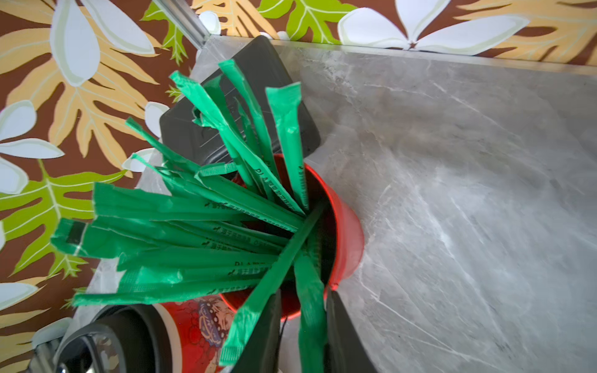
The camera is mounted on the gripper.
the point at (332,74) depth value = 33.4 cm.
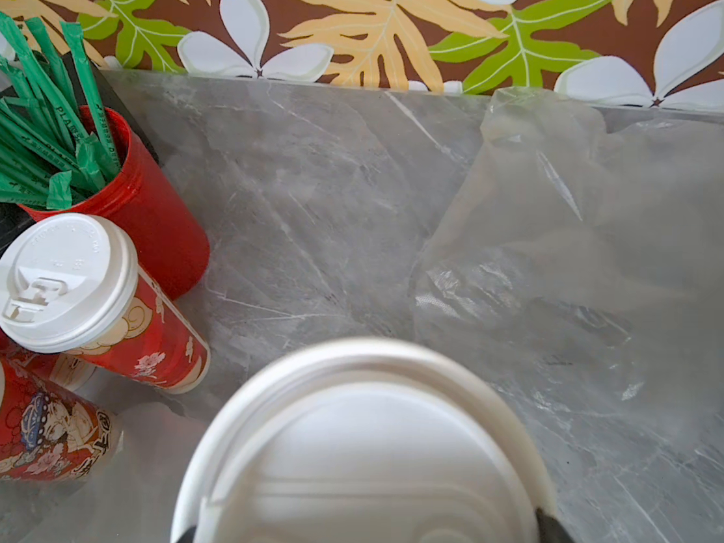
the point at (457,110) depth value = 54.7 cm.
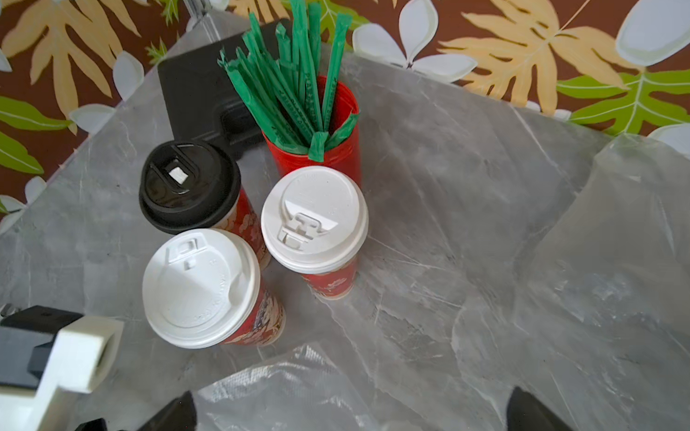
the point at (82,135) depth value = 58.7 cm.
